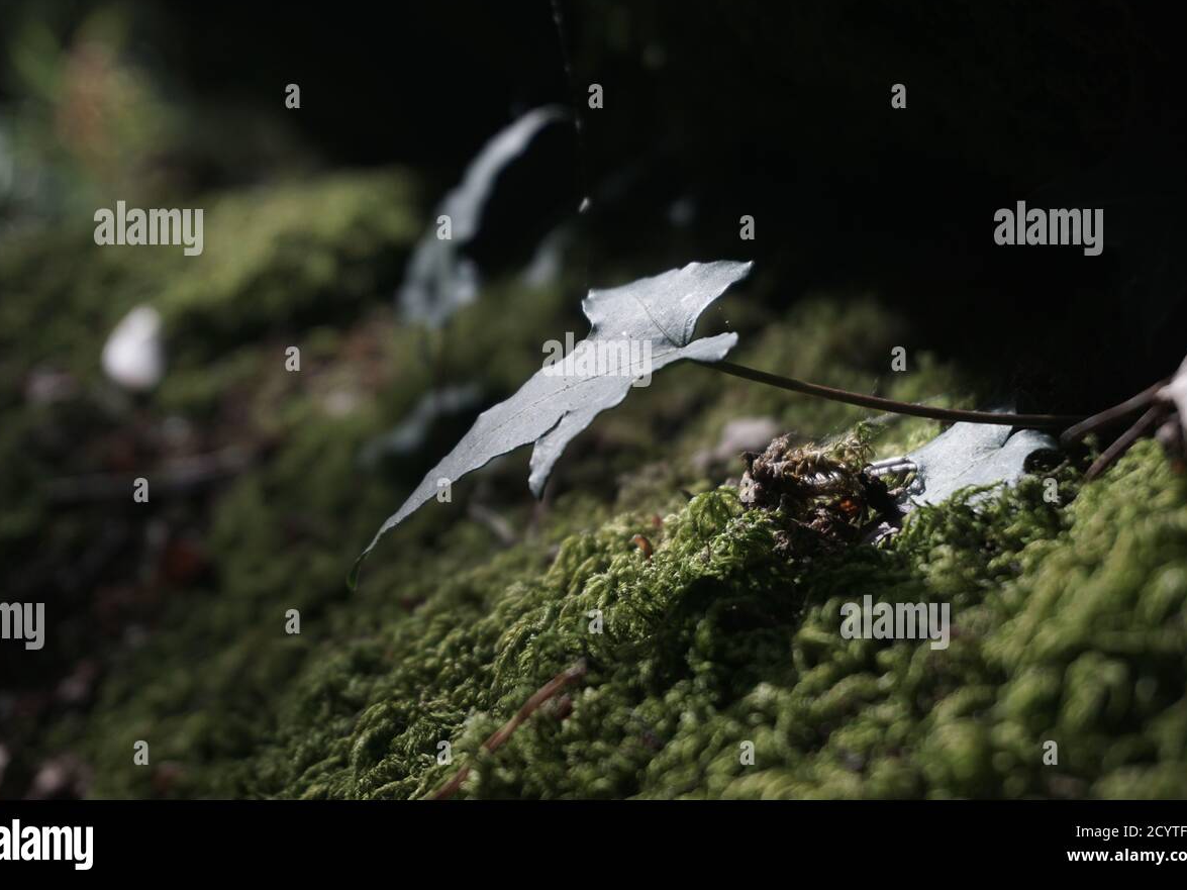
<question>Depth comparison between the fallen leaf in background seen at <471, 211> and the point at <353, 0>: which is farther?</question>
<answer>That's the point at <353, 0>.</answer>
<question>which one closer to camera, the dried leaf seen at <589, 375> or the small white object?</question>
<answer>The dried leaf is in front.</answer>
<question>The point at <165, 344> — depth (centimetres)?</question>
<answer>Around 26.2 cm.</answer>
<question>What depth would a depth sensor at the camera report for the point at <1042, 388> (centimetres)?</question>
<answer>Its depth is about 14.1 cm.</answer>
